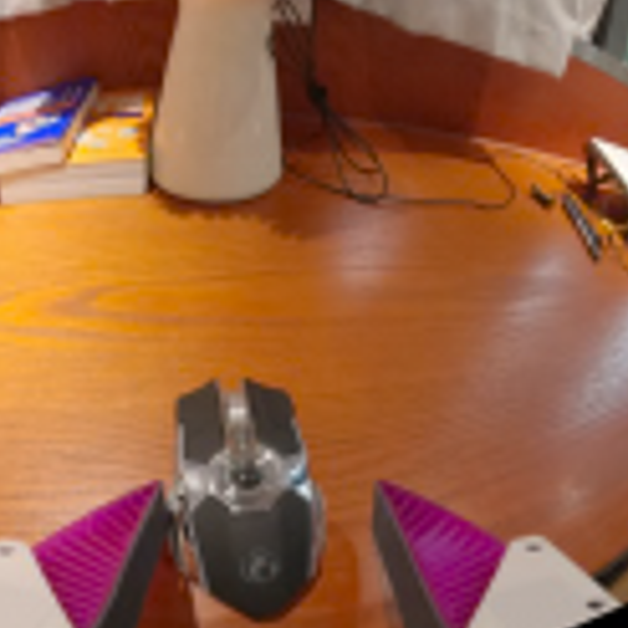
* **depth to the spot at pixel <319, 22>:** 49.3 cm
* **the spot at pixel <462, 99> depth value:** 61.4 cm
* **greater camera distance (the spot at pixel <502, 620>, the spot at pixel <155, 242>):** the spot at pixel <155, 242>
* **the spot at pixel <12, 160> vs the spot at pixel <155, 390> nearer:** the spot at pixel <155, 390>
